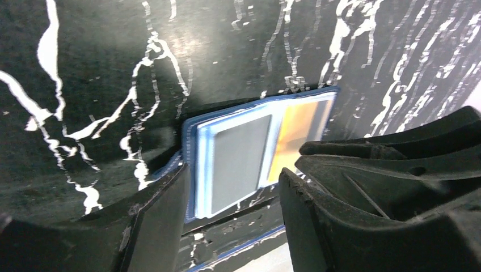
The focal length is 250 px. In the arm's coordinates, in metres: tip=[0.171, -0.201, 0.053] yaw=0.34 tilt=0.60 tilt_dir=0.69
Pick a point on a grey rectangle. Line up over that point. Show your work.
Grey rectangle: at (239, 141)
Spot straight below the gripper: (210, 142)
Offset right in the picture: about 0.024 m
Offset up in the picture: about -0.010 m
Picture right, in the arm's axes = (cos(yaw), sin(yaw)) = (cos(0.34), sin(0.34)) = (0.943, 0.333)
Picture up, in the arm's axes = (-sin(yaw), cos(yaw)) = (-0.333, 0.943)
Move = offset right * picture right + offset up * picture up = 0.024 * (0.943, 0.333) + (-0.010) * (-0.333, 0.943) = (0.026, -0.001) m
Target = tip + move = (0.171, -0.201) + (0.026, -0.001) = (0.197, -0.202) m
Length of the move = sqrt(0.026^2 + (-0.001)^2) = 0.026 m
Lined up to begin with (within 0.02 m)? 0.026 >= 0.02, so no
